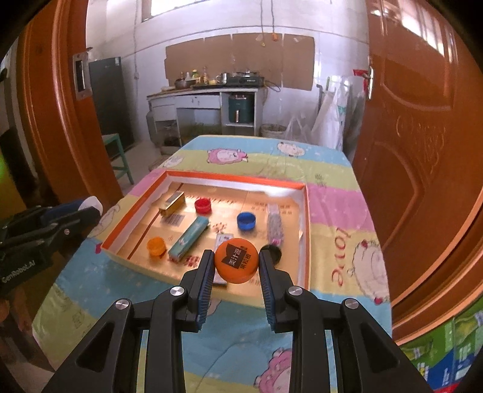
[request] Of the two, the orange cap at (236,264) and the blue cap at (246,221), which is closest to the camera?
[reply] the orange cap
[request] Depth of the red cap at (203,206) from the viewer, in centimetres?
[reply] roughly 33.4 centimetres
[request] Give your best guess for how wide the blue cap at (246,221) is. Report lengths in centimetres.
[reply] roughly 3.0 centimetres
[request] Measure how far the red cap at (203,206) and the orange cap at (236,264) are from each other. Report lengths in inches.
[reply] roughly 9.1 inches
